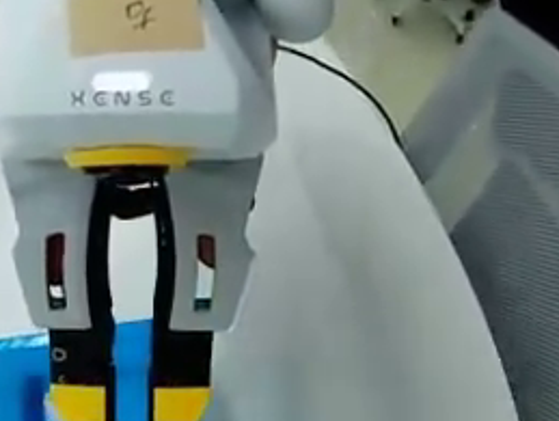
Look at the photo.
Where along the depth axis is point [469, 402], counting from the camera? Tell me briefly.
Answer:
In camera coordinates, point [469, 402] has a depth of 11 inches.
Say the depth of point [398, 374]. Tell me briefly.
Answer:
The depth of point [398, 374] is 12 inches.
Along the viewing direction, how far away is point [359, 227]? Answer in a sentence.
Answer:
In this image, the depth of point [359, 227] is roughly 14 inches.
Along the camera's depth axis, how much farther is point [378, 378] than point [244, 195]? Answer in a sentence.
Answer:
In this image, point [378, 378] is behind point [244, 195] by roughly 6 inches.
